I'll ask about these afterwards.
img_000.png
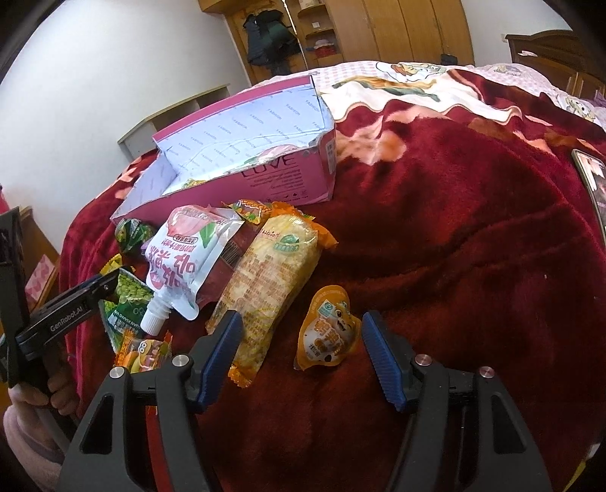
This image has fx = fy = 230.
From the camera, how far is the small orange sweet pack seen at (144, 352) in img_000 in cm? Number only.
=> 10.8
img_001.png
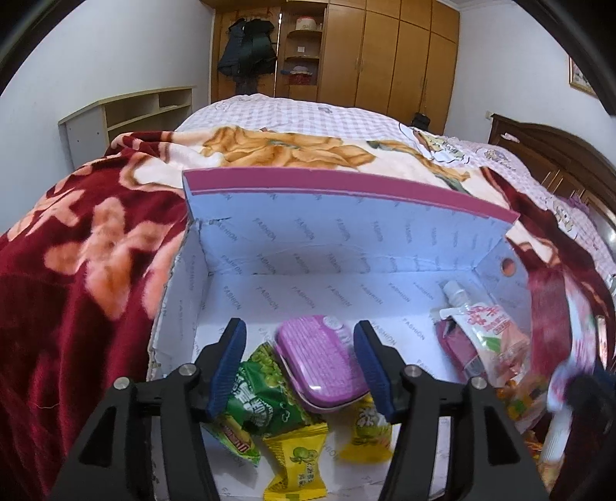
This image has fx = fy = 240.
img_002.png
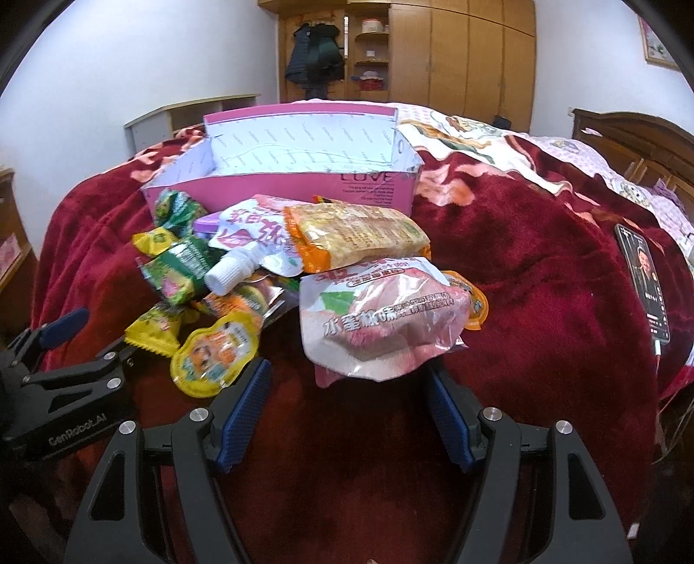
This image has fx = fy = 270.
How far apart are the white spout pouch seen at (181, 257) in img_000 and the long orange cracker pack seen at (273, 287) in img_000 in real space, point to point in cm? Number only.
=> 6.1
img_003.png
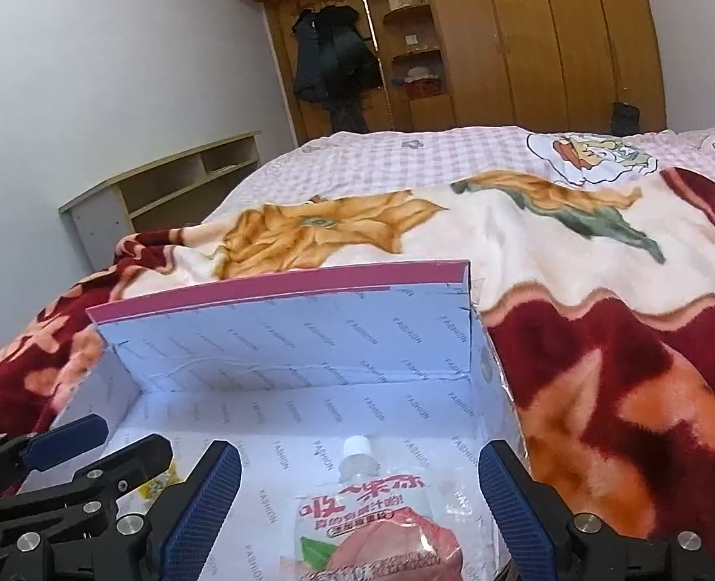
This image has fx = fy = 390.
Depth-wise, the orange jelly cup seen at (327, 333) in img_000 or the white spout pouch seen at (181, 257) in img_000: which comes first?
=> orange jelly cup
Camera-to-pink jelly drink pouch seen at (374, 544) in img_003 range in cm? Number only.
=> 12.1
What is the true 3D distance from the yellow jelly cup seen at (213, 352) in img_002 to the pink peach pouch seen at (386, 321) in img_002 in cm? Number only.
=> 7.8
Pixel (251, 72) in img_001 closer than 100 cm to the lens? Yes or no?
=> No.
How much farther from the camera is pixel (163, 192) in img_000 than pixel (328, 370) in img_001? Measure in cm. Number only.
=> 22.5
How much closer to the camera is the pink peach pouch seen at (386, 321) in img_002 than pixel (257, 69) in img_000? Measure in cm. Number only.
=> 244.7
